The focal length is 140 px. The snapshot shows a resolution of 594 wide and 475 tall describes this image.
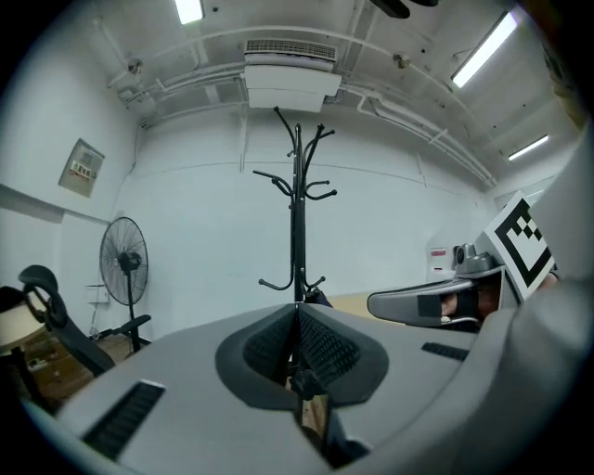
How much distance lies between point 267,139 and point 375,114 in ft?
5.37

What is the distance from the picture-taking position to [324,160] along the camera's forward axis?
1.66 metres

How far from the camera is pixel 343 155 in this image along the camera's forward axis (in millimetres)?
1727

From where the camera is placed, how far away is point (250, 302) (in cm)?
125.6

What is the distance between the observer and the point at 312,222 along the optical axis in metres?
1.50

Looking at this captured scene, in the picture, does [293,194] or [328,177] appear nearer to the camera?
[293,194]

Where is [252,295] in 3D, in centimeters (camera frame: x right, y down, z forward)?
(-44.1, 58.9, 127.3)

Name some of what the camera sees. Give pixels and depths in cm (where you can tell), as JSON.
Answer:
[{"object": "stand", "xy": [298, 214], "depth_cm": 50.9}, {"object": "pedestal fan", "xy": [125, 263]}]

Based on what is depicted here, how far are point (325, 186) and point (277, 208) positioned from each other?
640mm

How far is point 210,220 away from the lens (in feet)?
4.34

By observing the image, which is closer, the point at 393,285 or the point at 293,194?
the point at 293,194

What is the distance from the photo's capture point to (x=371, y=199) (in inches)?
66.36

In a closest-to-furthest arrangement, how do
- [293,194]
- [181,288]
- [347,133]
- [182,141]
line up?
1. [293,194]
2. [181,288]
3. [182,141]
4. [347,133]

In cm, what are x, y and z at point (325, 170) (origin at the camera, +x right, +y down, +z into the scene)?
(34.0, -81.6, 164.0)

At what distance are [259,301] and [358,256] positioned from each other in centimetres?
117.3

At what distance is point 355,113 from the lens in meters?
1.86

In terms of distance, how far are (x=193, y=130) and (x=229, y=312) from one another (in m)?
2.41

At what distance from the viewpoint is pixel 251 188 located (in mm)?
1456
